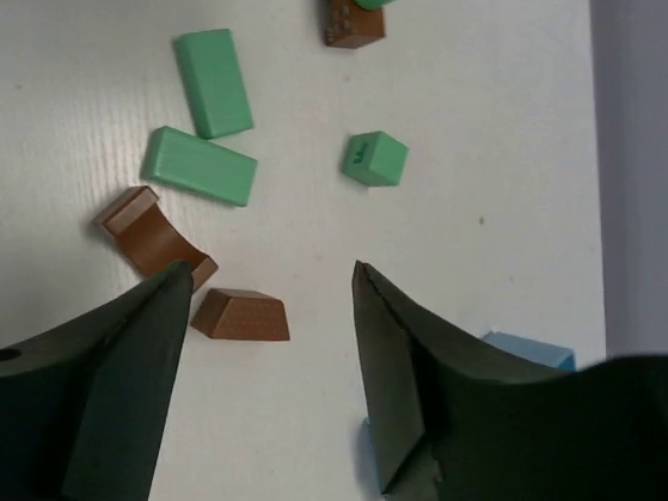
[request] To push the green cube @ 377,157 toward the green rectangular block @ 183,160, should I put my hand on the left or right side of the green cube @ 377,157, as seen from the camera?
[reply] right
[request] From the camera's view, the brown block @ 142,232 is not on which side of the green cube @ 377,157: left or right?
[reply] right
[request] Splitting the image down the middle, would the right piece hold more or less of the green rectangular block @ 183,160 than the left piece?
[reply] less
